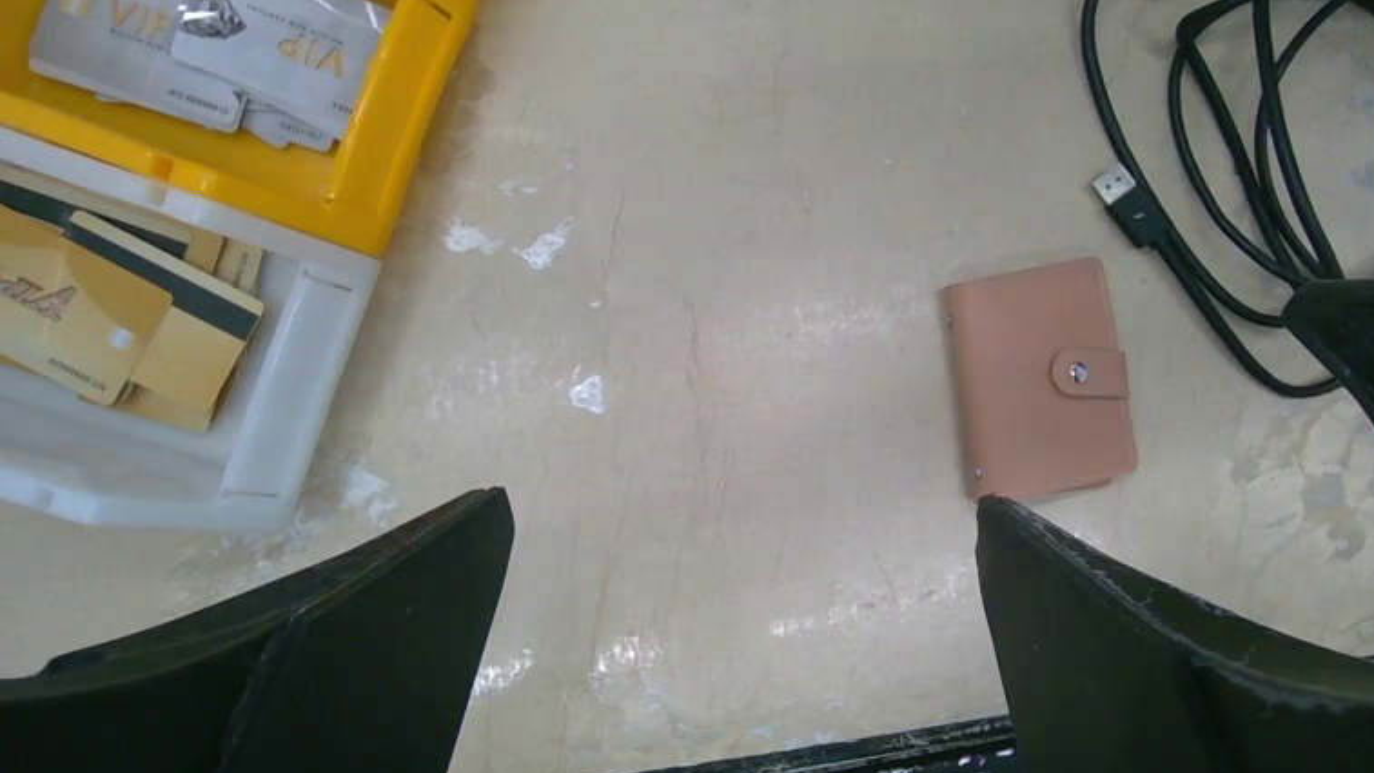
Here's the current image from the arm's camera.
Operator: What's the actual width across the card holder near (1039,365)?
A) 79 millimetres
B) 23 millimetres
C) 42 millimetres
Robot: A) 79 millimetres
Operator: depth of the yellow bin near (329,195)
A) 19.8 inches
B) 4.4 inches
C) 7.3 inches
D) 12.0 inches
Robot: D) 12.0 inches
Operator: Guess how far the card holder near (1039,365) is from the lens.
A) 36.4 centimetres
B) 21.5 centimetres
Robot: A) 36.4 centimetres
